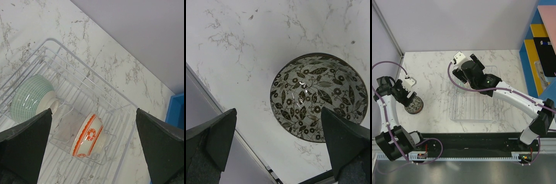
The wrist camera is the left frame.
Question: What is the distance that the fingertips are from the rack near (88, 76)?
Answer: 0.356 meters.

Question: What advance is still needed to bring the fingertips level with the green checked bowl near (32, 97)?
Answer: 0.095 meters.

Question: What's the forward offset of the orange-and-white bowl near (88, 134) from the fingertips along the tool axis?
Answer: 0.054 meters.

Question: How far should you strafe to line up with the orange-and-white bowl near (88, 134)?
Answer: Left by 0.012 meters.

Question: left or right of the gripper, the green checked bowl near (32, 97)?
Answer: Left.

